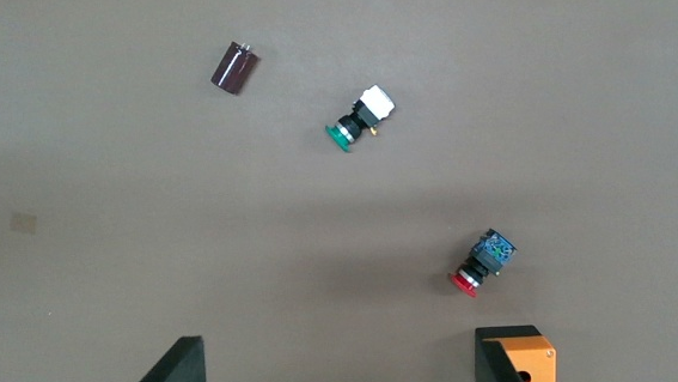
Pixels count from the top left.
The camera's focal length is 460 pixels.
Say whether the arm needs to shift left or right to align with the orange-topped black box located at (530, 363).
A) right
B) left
A) right

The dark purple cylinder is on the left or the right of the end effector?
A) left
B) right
A) left

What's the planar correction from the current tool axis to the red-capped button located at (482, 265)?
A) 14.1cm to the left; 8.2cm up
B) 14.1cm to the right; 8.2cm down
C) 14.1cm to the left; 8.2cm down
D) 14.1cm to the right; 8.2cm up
B) 14.1cm to the right; 8.2cm down

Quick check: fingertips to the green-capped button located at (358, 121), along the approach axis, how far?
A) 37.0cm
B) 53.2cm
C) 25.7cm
A) 37.0cm

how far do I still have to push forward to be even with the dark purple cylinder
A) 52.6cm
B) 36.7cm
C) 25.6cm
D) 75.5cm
B) 36.7cm

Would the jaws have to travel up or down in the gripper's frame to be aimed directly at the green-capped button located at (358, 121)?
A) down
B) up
B) up

